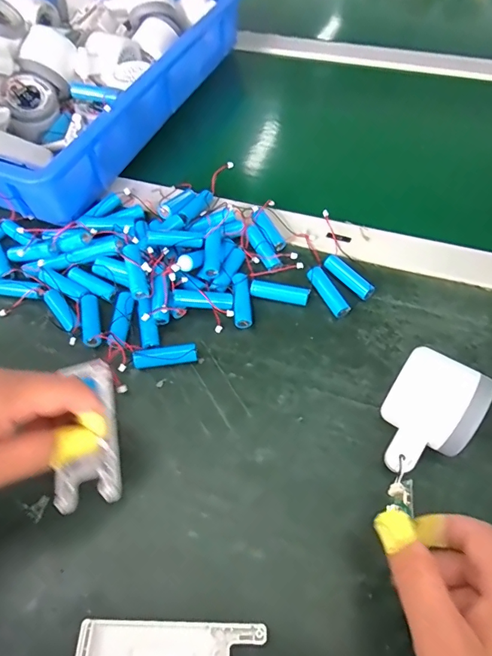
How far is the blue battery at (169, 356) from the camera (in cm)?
35.1
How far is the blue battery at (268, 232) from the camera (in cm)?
41.5
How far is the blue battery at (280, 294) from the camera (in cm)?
38.1
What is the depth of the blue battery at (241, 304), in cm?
37.9
